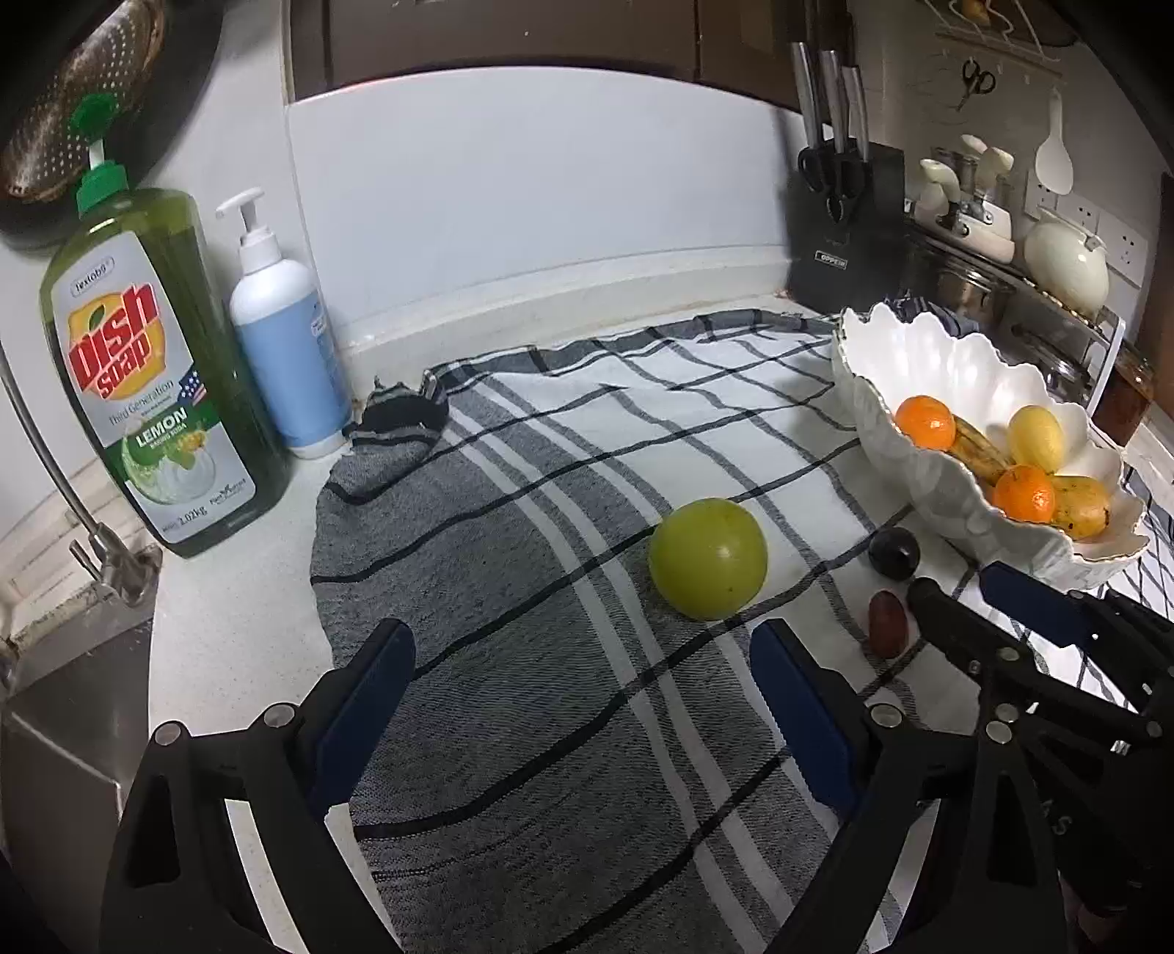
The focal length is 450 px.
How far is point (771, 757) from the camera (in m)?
0.136
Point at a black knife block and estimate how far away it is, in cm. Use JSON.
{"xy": [844, 221], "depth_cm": 36.3}
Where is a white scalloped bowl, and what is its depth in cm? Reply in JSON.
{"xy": [881, 412], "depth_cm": 18.4}
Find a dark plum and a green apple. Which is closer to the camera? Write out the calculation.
Dark plum: pixel (894, 552), depth ≈ 18.1 cm
Green apple: pixel (709, 558), depth ≈ 15.8 cm
Compare the depths: 15.8 < 18.1
Closer: green apple
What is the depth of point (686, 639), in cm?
17.5
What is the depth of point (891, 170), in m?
0.307
